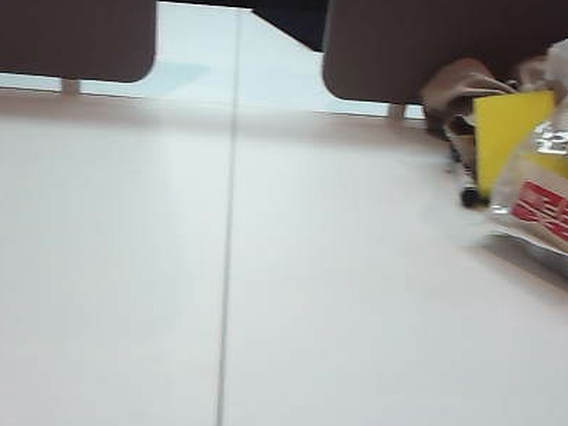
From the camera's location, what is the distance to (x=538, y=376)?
387mm

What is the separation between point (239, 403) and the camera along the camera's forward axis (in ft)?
1.110

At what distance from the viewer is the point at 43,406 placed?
0.321m

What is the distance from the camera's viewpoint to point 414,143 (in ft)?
2.411

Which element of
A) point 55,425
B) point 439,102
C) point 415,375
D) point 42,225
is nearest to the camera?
point 55,425

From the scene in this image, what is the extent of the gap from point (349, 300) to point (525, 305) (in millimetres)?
123

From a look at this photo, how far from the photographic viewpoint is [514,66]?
0.750 m

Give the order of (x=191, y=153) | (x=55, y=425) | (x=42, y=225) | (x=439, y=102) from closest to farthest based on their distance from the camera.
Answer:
(x=55, y=425)
(x=42, y=225)
(x=191, y=153)
(x=439, y=102)

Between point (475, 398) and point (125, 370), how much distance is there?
19.2cm

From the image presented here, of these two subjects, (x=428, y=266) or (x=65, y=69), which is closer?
(x=428, y=266)

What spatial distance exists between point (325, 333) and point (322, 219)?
0.159 meters

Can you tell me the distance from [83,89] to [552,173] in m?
0.554

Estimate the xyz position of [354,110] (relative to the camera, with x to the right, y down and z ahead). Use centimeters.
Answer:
(8.8, -12.9, 82.6)

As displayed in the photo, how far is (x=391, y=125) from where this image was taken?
79.2 cm

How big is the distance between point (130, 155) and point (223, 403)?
35.0 centimetres

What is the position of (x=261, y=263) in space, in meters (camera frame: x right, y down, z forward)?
(-0.017, 0.037, 0.468)

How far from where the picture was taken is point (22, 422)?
31.1 cm

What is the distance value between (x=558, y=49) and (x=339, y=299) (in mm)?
352

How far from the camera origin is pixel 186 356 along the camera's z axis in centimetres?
36.8

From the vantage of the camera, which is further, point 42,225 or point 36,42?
point 36,42

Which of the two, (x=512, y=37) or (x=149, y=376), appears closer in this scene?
(x=149, y=376)

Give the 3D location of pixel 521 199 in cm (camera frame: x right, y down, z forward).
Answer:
(17.9, -1.0, 50.1)

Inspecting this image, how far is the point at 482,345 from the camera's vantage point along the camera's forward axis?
1.341ft
